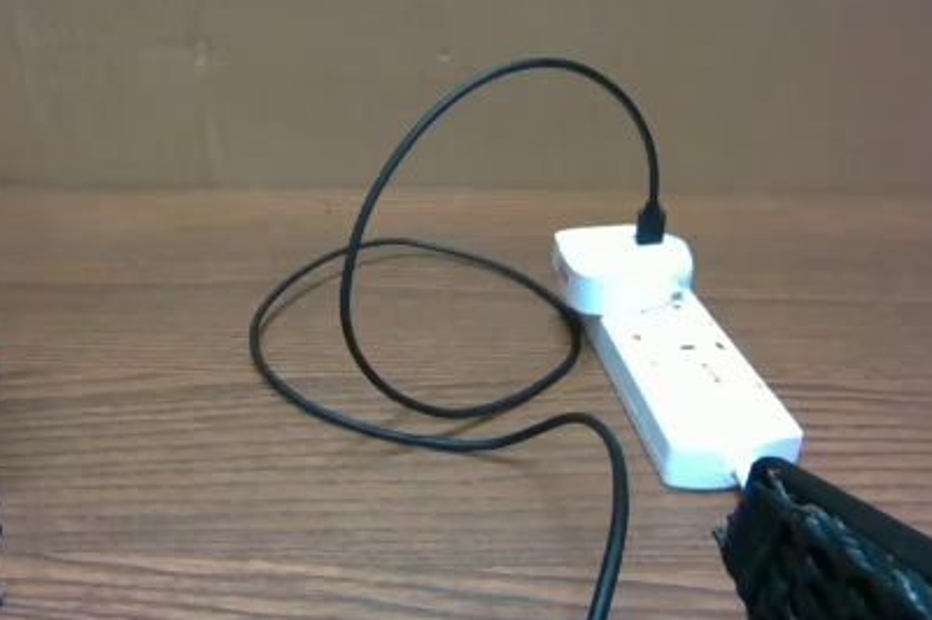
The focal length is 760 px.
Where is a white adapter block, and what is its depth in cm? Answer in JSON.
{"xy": [714, 423], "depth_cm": 32.9}
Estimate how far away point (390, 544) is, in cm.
31.0
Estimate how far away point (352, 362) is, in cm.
41.8
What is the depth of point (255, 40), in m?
0.58
